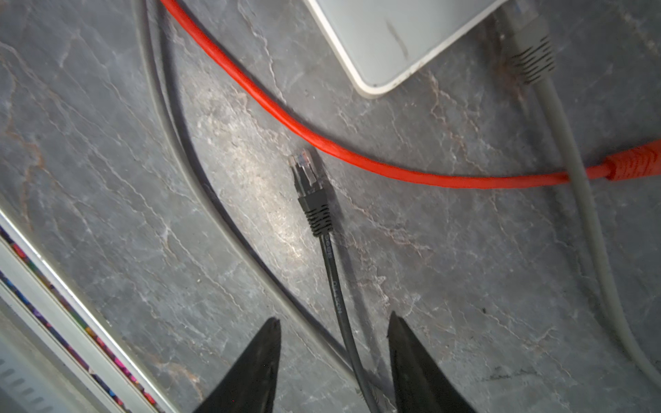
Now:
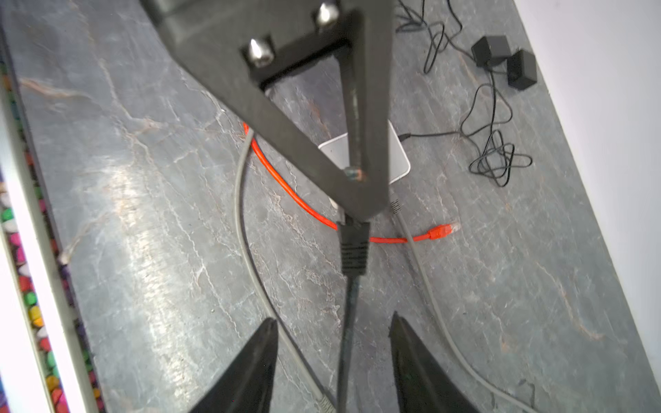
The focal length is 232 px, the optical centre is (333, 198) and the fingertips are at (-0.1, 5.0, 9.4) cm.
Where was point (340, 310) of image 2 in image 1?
[386, 283]
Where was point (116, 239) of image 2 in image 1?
[58, 200]
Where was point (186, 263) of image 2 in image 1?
[145, 225]
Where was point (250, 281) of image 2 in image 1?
[230, 246]
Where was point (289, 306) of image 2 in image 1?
[300, 277]
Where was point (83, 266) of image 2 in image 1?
[47, 234]
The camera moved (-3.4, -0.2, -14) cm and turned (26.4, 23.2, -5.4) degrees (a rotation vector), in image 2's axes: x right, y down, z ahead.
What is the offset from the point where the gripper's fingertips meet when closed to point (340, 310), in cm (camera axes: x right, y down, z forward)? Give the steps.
In image 1: (386, 283)
Lens distortion: small
Corrected for the turn = (386, 283) rotated by (-26.4, -23.2, 5.4) degrees = (273, 445)
Shift in y = 445 - 310 = 135 px
Pixels from centre = 445 - 198 = 247 px
Depth = (focal length * move down - pixels from centre * move ahead) / shift = (232 * (-0.2) - 247 * (-14)) / 135 = (-46.4 - (-3458)) / 135 = 3411.6 / 135 = 25.3 cm
Right of the camera: about 0.7 cm
Down from the camera: about 11.4 cm
From the fingertips = (right, down, depth) - fingertips = (0.7, 11.4, 25.3) - (-0.1, 5.0, 9.4) = (0.8, 6.4, 15.9) cm
Is that point where the fingertips would close? no
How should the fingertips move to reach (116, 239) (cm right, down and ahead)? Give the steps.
In image 1: (58, 200)
Lens distortion: small
Corrected for the turn = (58, 200) rotated by (-26.4, -23.2, 5.4) degrees = (-553, 323)
Shift in x = -553 - 116 = -669 px
Pixels from centre = -553 - 333 = -886 px
Depth = (focal length * move right - pixels from centre * move ahead) / shift = (232 * (-3.4) - (-886) * (-14)) / (-669) = (-788.8 - 12404) / (-669) = -13192.8 / (-669) = 19.7 cm
Right of the camera: about -18.5 cm
Down from the camera: about 3.2 cm
From the fingertips = (right, down, depth) - fingertips = (-18.5, 3.2, 19.7) - (-0.1, 5.0, 9.4) = (-18.4, -1.8, 10.3) cm
Is that point where the fingertips would close? no
